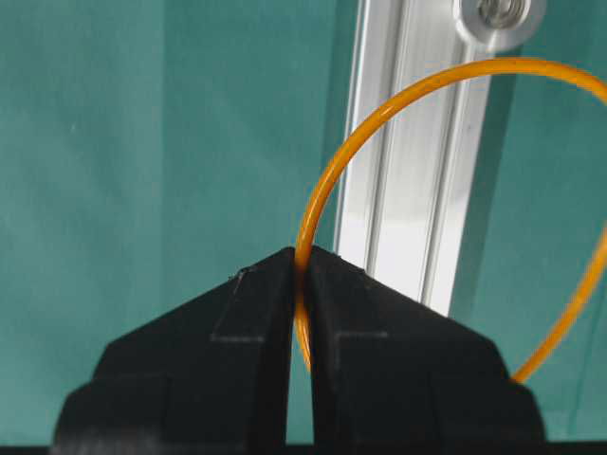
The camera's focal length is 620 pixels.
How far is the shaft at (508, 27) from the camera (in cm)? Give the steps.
Actual size ≈ 3.0 cm
Edge pixels: (455, 27), (538, 27)
Size in the image = 538 - 455 = 83 px
Depth = focal length * actual size / size in the image = 620 * 3.0 / 83 = 22.4 cm
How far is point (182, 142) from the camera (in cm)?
30.6
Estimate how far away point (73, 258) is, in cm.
32.8
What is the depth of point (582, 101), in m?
0.306
